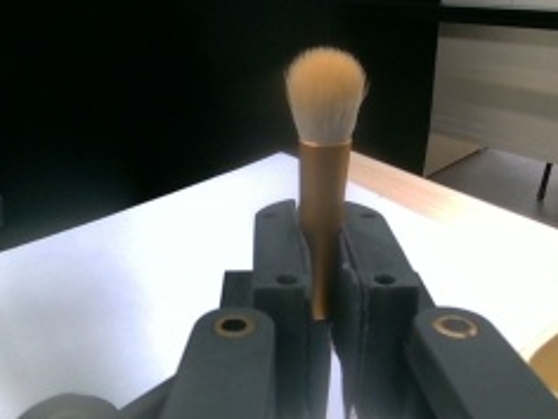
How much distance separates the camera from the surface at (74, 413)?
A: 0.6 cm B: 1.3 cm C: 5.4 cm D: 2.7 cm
C
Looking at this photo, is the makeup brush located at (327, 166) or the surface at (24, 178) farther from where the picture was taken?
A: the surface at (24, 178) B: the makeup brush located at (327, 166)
A
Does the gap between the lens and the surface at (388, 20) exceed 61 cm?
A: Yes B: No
A
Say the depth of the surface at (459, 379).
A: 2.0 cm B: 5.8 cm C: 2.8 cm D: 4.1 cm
B
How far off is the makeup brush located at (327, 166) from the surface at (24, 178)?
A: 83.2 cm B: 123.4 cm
B
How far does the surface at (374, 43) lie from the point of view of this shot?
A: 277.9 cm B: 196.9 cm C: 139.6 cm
C
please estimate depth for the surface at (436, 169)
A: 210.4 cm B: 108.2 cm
A
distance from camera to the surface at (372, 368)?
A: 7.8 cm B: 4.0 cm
A
